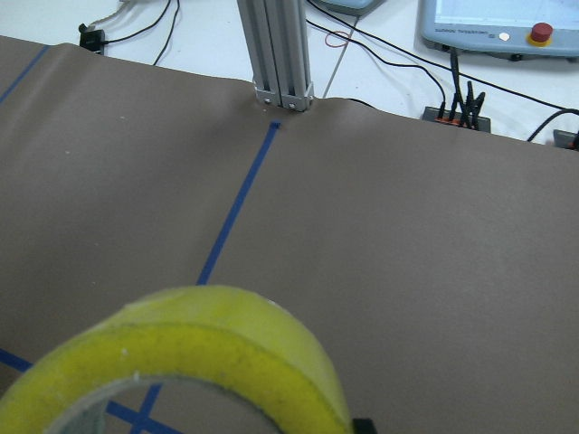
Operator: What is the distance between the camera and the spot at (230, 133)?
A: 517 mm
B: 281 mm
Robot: A
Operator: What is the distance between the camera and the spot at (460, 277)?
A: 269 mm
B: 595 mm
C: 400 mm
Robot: C
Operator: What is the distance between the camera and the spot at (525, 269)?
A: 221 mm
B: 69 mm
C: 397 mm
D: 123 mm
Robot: C
